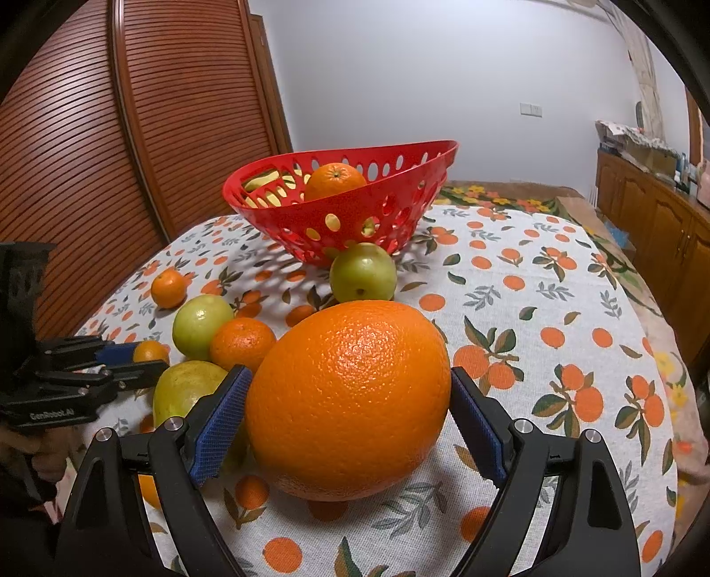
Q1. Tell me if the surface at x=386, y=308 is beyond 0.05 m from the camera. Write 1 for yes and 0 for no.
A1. 1

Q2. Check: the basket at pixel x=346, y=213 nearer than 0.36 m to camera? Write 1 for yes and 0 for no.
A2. 1

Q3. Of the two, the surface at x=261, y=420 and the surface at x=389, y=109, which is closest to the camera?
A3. The surface at x=261, y=420.

